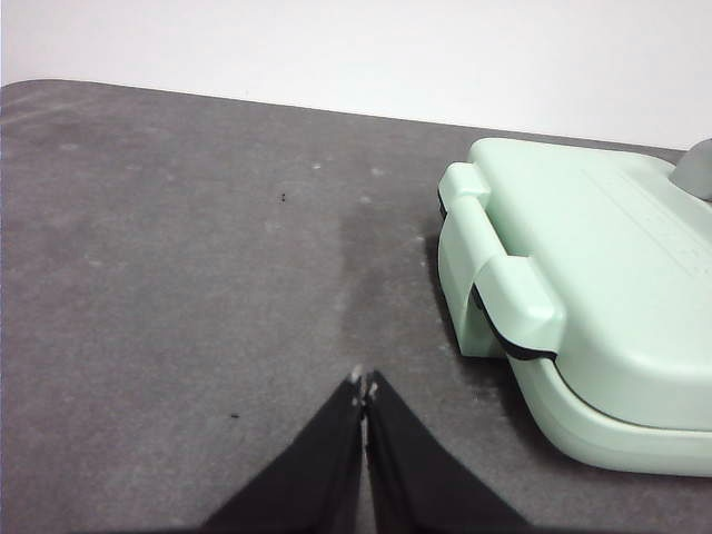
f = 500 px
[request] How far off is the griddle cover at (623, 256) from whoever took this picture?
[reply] 25.5 cm
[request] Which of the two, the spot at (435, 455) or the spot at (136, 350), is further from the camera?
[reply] The spot at (136, 350)
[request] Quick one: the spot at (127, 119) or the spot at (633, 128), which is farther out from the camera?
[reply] The spot at (633, 128)
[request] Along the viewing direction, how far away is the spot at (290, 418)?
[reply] 25.4 cm
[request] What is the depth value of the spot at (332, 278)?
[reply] 36.0 cm
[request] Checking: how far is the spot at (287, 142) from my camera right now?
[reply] 56.9 cm
